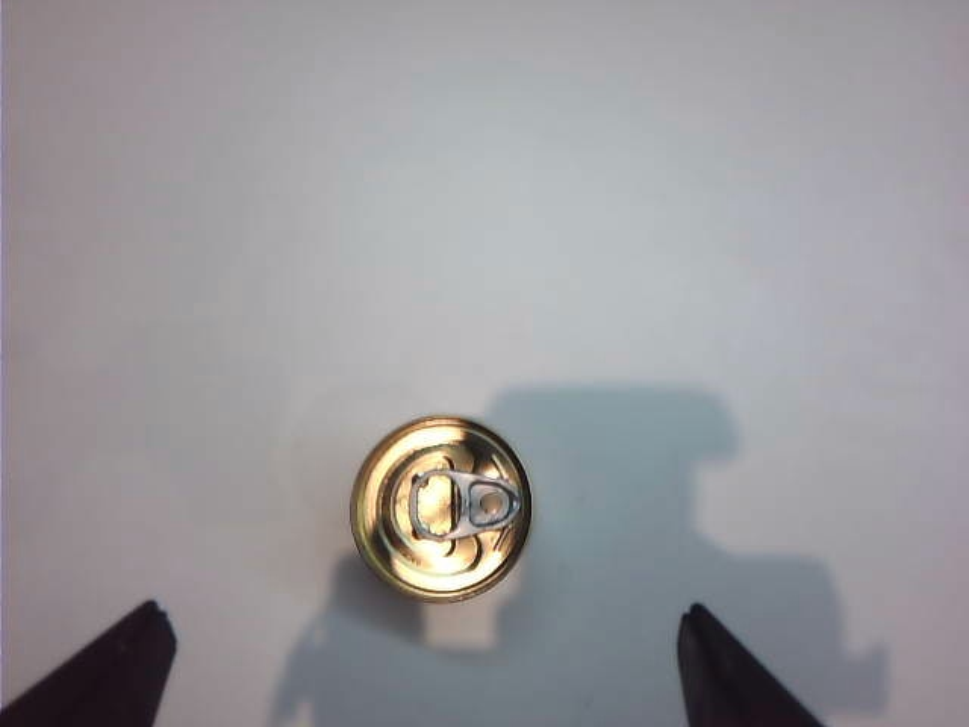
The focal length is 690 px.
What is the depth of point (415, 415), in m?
0.254
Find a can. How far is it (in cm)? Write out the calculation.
Location: (442, 492)
Edge pixels: (412, 595), (470, 421)
Apparent span = √((470 - 412)² + (595 - 421)²) = 183 px
Real span ≈ 5.4 cm
Depth = focal length × real span / apparent span = 690 × 5.4 / 183 = 20.4 cm
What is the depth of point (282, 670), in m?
0.234
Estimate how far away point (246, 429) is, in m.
0.257
